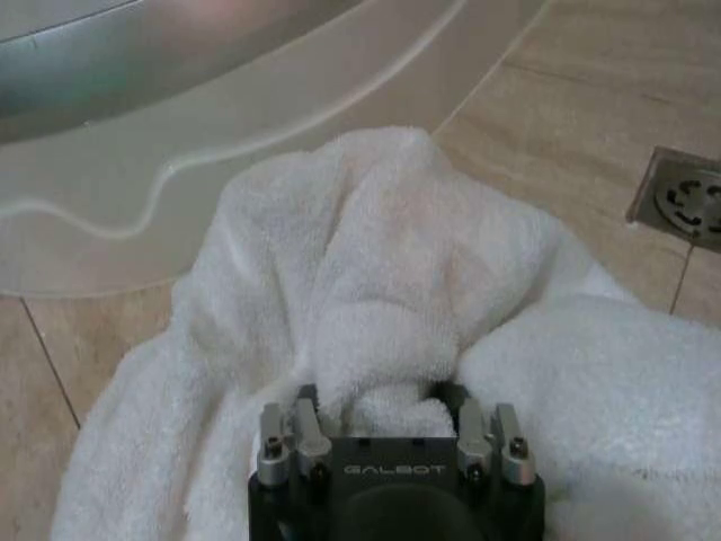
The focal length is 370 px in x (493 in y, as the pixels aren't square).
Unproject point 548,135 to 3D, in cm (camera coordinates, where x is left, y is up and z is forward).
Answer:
(-21.8, 12.6, 43.2)

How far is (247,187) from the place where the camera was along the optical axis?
218 mm

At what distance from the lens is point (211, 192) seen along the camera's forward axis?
366 mm

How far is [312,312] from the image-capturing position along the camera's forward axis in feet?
0.660

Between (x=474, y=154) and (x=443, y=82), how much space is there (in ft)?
0.266

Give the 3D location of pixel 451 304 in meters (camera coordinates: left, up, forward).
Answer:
(-0.045, -0.011, 0.190)

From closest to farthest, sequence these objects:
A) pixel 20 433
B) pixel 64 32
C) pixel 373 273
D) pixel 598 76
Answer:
pixel 373 273, pixel 64 32, pixel 20 433, pixel 598 76

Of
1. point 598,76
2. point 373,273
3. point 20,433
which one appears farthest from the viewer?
point 598,76

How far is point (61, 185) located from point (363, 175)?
1.027 feet

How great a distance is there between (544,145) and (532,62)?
0.139 metres

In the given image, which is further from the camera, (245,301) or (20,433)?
(20,433)

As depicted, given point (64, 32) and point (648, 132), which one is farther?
point (648, 132)

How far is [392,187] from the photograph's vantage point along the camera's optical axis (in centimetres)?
20.5

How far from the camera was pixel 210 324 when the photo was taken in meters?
0.198

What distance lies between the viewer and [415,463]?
0.426 feet

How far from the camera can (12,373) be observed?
38.8 centimetres

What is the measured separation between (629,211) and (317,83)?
0.327 meters

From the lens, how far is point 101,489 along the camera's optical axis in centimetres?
16.8

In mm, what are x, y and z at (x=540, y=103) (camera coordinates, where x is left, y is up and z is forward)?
(-224, 166, 462)

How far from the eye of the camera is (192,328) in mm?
195

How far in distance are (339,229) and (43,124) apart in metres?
0.301

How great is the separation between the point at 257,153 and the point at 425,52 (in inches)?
8.35

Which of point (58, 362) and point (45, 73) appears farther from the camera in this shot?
point (58, 362)
